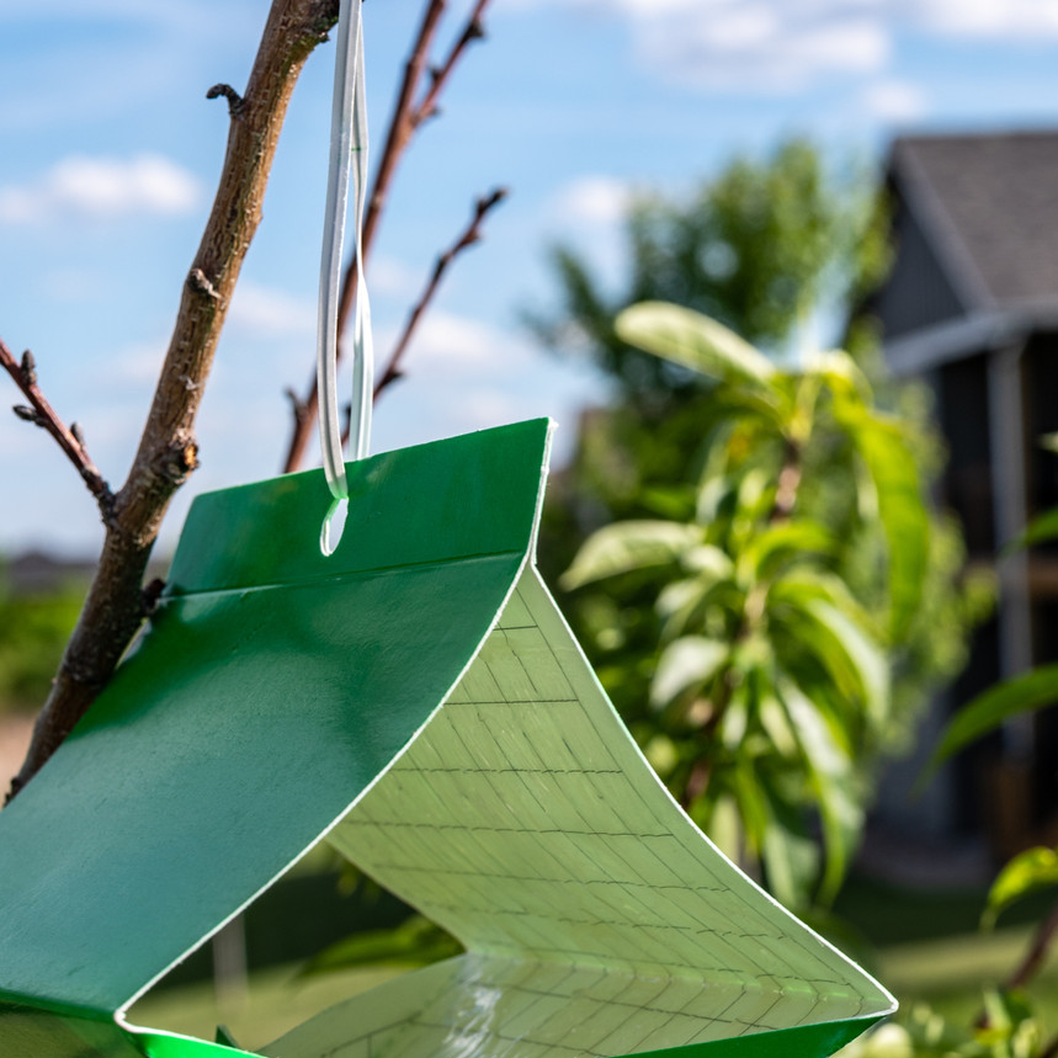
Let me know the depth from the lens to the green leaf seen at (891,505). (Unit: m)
0.859 metres, roughly.
